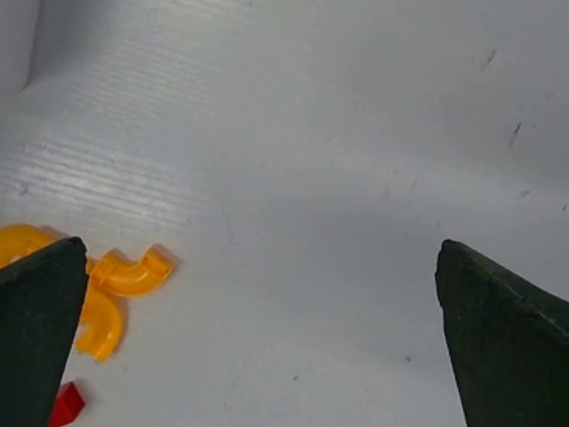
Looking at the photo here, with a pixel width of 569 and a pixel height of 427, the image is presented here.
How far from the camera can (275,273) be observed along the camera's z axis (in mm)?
308

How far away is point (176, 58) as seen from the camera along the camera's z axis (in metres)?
0.284

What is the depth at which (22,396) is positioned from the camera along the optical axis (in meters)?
0.116

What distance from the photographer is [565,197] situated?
286 mm

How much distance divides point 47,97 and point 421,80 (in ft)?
0.588

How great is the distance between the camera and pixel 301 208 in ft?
0.978

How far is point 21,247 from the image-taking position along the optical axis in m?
0.312

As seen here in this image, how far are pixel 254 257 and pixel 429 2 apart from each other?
0.146 meters

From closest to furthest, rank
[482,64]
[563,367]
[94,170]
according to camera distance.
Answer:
[563,367]
[482,64]
[94,170]

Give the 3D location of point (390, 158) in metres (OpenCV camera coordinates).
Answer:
(0.050, -0.026, 0.288)

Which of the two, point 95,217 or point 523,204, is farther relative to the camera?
point 95,217

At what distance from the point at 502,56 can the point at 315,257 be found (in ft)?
0.420

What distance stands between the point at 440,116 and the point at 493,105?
0.079 ft

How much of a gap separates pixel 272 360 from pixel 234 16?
0.568 feet

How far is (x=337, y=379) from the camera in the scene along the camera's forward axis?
1.051ft

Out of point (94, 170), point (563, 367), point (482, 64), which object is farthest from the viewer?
point (94, 170)

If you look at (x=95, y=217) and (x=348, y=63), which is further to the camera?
(x=95, y=217)

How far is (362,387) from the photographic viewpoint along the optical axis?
0.320 metres

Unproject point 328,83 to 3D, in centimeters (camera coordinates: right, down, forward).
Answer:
(2.0, -6.0, 28.1)

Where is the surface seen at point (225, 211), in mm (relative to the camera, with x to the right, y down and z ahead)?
(-29, -1, 302)

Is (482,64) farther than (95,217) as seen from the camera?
No

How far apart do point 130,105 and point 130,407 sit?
16.3 cm

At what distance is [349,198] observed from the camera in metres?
0.295
